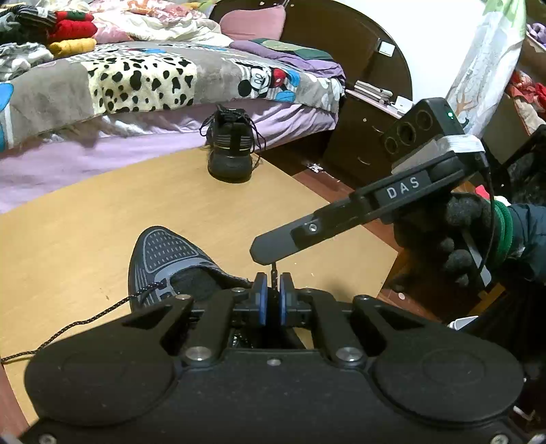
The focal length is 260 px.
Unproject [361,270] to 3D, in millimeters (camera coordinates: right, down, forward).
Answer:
(149, 86, 414)

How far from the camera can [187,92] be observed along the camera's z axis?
0.56 meters

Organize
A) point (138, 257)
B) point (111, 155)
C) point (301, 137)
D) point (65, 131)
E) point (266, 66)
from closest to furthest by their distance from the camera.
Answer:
point (138, 257), point (65, 131), point (111, 155), point (266, 66), point (301, 137)

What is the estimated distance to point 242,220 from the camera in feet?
1.40

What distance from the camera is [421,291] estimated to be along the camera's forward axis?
2.753 ft

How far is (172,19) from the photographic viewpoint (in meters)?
1.01

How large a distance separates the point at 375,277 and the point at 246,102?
0.66 metres

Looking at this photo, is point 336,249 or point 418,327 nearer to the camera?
point 418,327

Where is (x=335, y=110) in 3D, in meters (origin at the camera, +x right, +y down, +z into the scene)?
(0.332, -0.588, 1.253)

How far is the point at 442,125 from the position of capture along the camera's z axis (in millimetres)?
156

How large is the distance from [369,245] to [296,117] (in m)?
0.72

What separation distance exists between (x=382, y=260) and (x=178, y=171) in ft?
1.43

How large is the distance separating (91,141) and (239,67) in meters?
0.49

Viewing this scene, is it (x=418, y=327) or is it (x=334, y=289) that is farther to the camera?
(x=334, y=289)

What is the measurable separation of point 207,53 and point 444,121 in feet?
2.94

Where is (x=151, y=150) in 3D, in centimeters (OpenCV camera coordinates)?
(-29.1, -16.6, 53.7)

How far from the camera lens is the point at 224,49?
1.04 meters

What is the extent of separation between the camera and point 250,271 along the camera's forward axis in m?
0.35

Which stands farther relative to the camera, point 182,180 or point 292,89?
point 292,89

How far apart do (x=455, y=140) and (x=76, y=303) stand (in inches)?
15.98

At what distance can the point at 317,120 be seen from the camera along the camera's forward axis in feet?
3.79

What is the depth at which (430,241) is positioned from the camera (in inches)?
6.51

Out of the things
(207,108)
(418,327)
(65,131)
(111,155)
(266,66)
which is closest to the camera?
(418,327)
